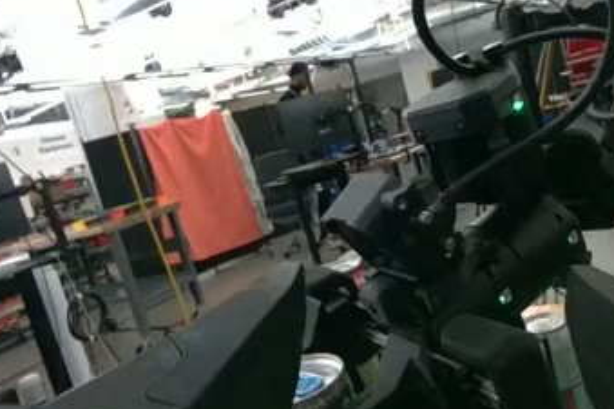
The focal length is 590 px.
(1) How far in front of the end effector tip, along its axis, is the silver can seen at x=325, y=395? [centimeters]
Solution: Along the tool axis, the silver can seen at x=325, y=395 sits beyond the tool tip by 11.2 cm.
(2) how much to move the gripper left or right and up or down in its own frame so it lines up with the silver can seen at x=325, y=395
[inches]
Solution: To center the silver can seen at x=325, y=395 on the tool axis, the gripper moves 1.4 in to the left and 4.6 in down.
